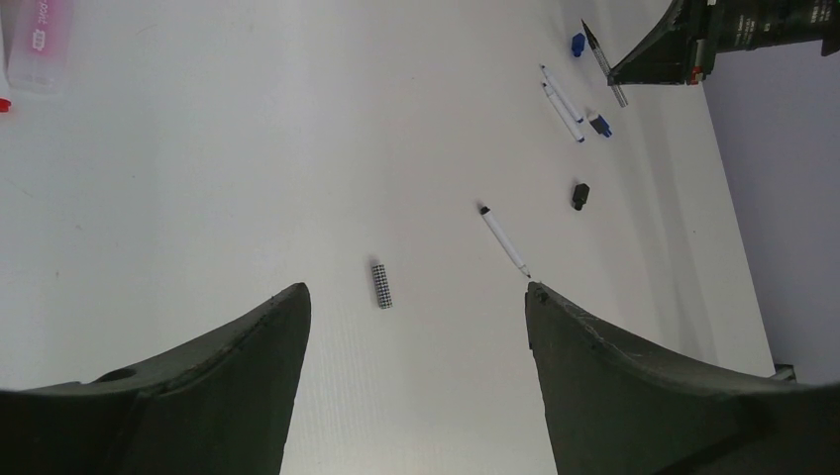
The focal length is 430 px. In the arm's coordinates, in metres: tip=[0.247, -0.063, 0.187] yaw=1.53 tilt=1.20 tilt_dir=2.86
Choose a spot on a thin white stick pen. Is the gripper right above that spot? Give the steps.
Thin white stick pen: at (488, 217)
Where the gripper would land: (284, 319)
Error right in the image ≈ 0.188 m
Error up in the image ≈ 0.106 m
Image right, in the arm's axes = (cos(yaw), sin(yaw)) = (cos(1.53), sin(1.53)) = (0.041, 0.999)
Image up, in the arm's axes = (-sin(yaw), cos(yaw)) = (-0.999, 0.041)
Move = error right * image right + error up * image up = 0.188 * (0.041, 0.999) + 0.106 * (-0.999, 0.041) = (-0.098, 0.192) m
New position = tip + move = (0.247, -0.063) + (-0.098, 0.192) = (0.149, 0.129) m
Length of the move = sqrt((-0.098)^2 + 0.192^2) = 0.216 m
Lined up (within 0.02 m)? 0.216 >= 0.02, so no
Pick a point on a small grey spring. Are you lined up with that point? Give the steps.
Small grey spring: at (380, 277)
Where the gripper would land: (284, 319)
Error right in the image ≈ 0.074 m
Error up in the image ≈ 0.036 m
Image right, in the arm's axes = (cos(yaw), sin(yaw)) = (cos(1.53), sin(1.53)) = (0.041, 0.999)
Image up, in the arm's axes = (-sin(yaw), cos(yaw)) = (-0.999, 0.041)
Move = error right * image right + error up * image up = 0.074 * (0.041, 0.999) + 0.036 * (-0.999, 0.041) = (-0.033, 0.075) m
New position = tip + move = (0.247, -0.063) + (-0.033, 0.075) = (0.214, 0.012) m
Length of the move = sqrt((-0.033)^2 + 0.075^2) = 0.082 m
Lined up (within 0.02 m)? 0.082 >= 0.02, so no
